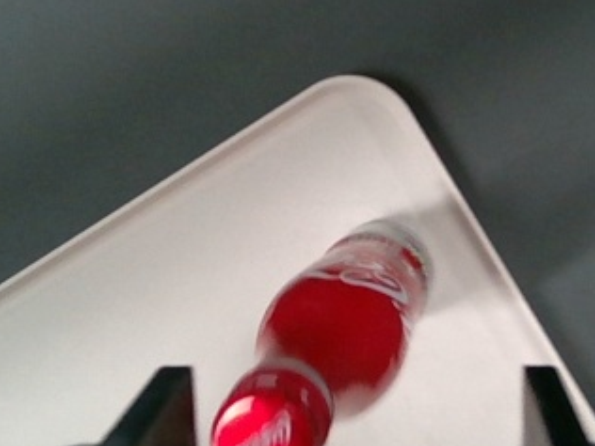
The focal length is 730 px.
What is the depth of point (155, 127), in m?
0.37
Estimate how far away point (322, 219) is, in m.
0.36
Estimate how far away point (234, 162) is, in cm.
36.4
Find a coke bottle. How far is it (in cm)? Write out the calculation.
Position in the image: (334, 335)
Edges: (270, 307), (367, 404)
Apparent span = √((367 − 270)² + (404 − 307)²) = 137 px
Physical span ≈ 4.3 cm
Distance = focal length × physical span / apparent span = 730 × 4.3 / 137 = 22.9 cm
